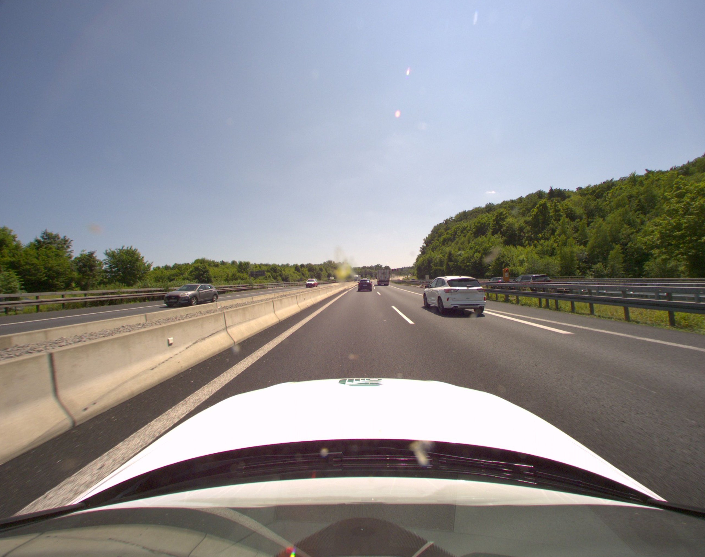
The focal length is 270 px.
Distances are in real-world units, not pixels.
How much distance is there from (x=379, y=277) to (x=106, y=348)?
192 ft

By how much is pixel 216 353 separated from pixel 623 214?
8757 centimetres

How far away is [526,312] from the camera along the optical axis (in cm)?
1139

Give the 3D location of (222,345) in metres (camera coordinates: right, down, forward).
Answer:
(-2.87, 1.47, 5.92)

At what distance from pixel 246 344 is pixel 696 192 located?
142 ft

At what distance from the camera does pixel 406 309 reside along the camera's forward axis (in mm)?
13096

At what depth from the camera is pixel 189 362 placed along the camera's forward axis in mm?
4775

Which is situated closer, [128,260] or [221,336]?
[221,336]

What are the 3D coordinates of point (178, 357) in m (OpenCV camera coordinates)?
(-3.01, 1.34, 4.65)

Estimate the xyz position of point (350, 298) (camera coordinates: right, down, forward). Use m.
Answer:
(-0.15, 1.63, 21.52)

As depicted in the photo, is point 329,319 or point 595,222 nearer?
point 329,319

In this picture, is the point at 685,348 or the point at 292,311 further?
the point at 292,311

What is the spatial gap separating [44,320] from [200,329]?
13.2 meters

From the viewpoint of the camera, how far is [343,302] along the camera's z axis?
18024 mm

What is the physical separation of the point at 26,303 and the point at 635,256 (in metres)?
89.2

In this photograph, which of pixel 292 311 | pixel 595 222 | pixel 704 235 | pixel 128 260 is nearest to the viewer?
pixel 292 311

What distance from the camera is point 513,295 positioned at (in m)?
18.7

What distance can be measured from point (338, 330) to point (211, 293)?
54.3ft

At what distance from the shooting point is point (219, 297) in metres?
21.4

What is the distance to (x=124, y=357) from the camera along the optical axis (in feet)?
12.2

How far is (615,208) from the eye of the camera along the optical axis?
6571cm

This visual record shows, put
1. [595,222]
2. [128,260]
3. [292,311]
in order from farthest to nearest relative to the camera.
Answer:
[595,222] > [128,260] > [292,311]

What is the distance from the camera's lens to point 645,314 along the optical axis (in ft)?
31.2
